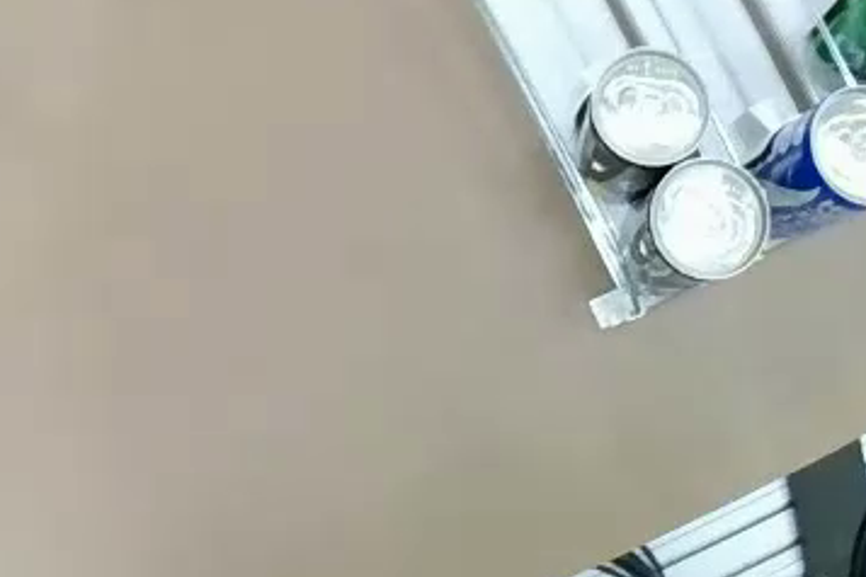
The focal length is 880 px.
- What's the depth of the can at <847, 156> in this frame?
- approx. 33.9 cm
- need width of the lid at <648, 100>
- approx. 5.0 cm
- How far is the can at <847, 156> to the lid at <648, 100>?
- approx. 8.7 cm
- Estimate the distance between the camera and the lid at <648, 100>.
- approx. 35.6 cm
